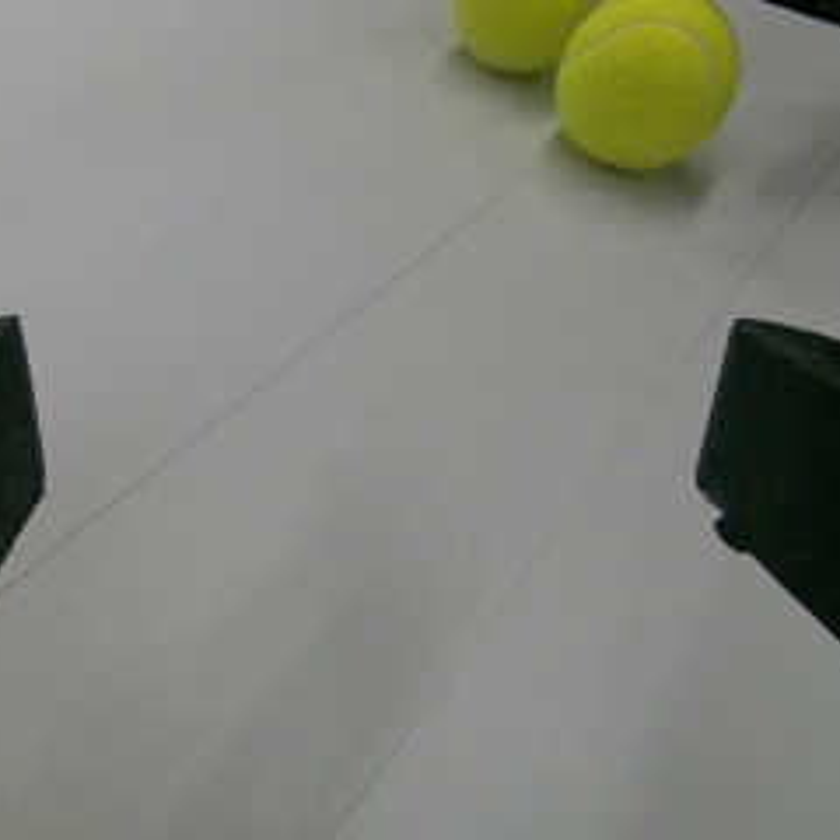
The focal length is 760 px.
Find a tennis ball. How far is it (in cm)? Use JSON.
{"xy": [649, 71], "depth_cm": 27.2}
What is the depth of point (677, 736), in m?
0.172
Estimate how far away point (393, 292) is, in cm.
25.9
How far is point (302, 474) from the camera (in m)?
0.208
